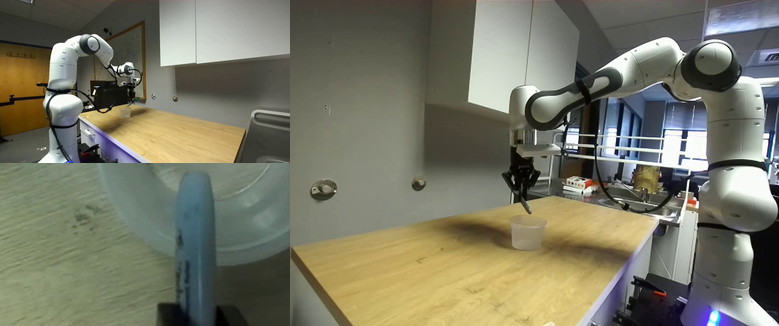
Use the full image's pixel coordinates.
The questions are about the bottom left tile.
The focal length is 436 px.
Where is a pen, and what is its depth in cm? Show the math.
Position in the image: (194, 227)
Edges: (175, 268), (215, 267)
Apparent size = √((215 - 175)² + (268 - 267)²) = 40 px
Physical size ≈ 1.5 cm
Distance = focal length · physical size / apparent size = 436 · 1.5 / 40 = 16.4 cm
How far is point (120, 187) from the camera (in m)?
0.212
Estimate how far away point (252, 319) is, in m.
0.308
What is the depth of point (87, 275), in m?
0.309
